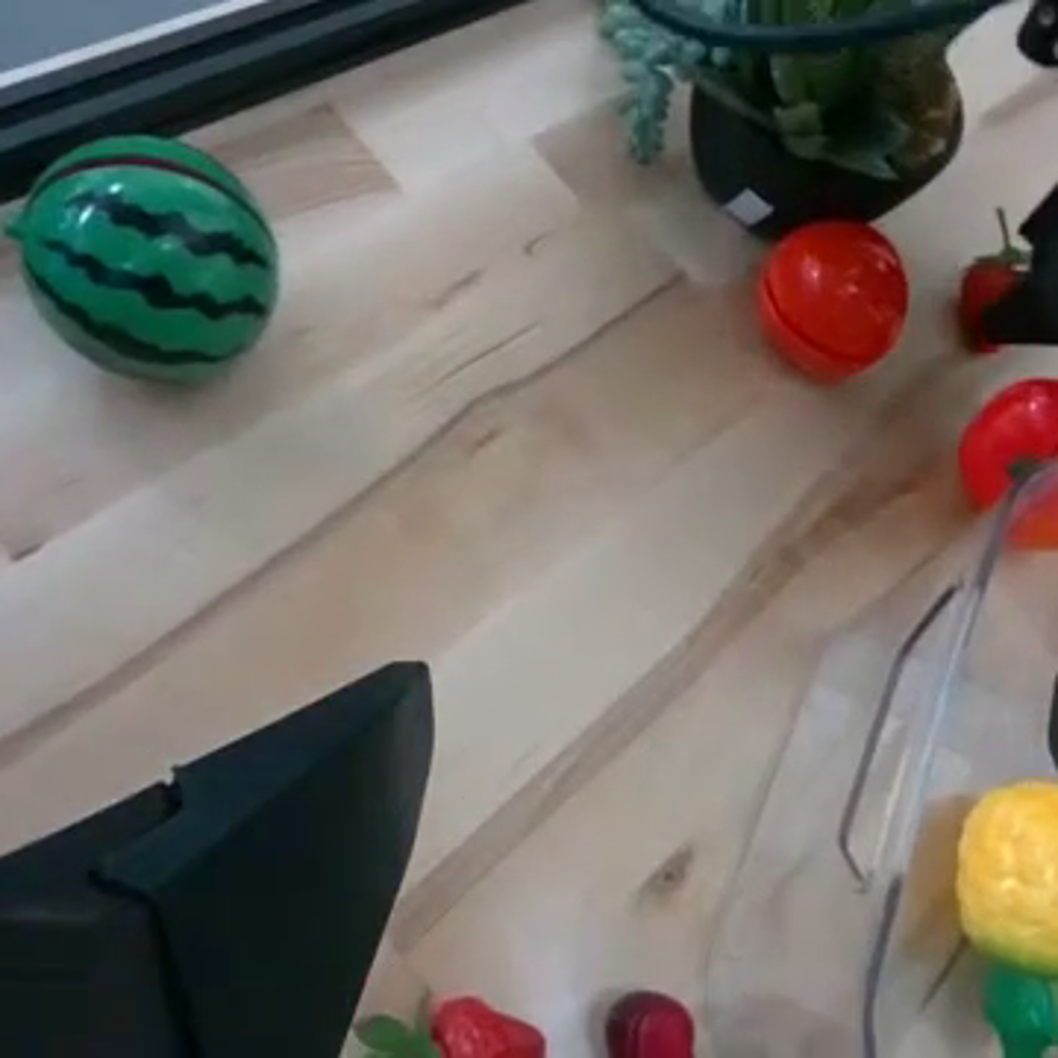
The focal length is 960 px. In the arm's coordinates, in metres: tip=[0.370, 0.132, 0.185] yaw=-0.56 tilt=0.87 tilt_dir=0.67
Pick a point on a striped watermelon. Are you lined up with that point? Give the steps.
Striped watermelon: pixel (148, 260)
Going straight down, the gripper lands at: (463, 880)
Error right in the image ≈ -0.101 m
Error up in the image ≈ 0.133 m
Image right, in the arm's axes = (cos(yaw), sin(yaw)) = (cos(-0.56), sin(-0.56)) = (0.847, -0.531)
Image up, in the arm's axes = (-sin(yaw), cos(yaw)) = (0.531, 0.847)
Move = error right × image right + error up × image up = -0.101 × (0.847, -0.531) + 0.133 × (0.531, 0.847) = (-0.015, 0.166) m
Target = tip + move = (0.370, 0.132) + (-0.015, 0.166) = (0.355, 0.298) m
Length of the move = √((-0.015)² + 0.166²) = 0.167 m
Lined up (within 0.02 m)? 0.167 ≥ 0.02, so no
